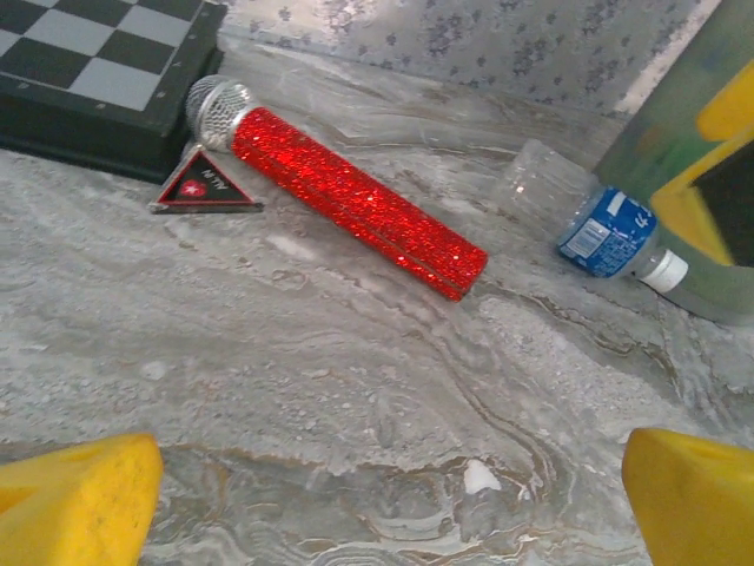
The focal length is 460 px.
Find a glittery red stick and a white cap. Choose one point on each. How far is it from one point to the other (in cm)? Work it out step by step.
Glittery red stick: pixel (299, 164), depth ≈ 30.0 cm
White cap: pixel (672, 270), depth ≈ 35.5 cm
Difference in the image plane ≈ 28.6 cm
Depth difference = 35.5 - 30.0 = 5.5 cm
Total distance = sqrt(difference in the image plane^2 + depth difference^2) = sqrt(28.6^2 + 5.5^2) = 29.1 cm
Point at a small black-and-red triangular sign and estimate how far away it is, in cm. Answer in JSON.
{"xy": [197, 188], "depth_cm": 29.8}
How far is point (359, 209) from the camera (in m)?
0.298
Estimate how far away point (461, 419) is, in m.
0.267
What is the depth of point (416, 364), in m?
0.280
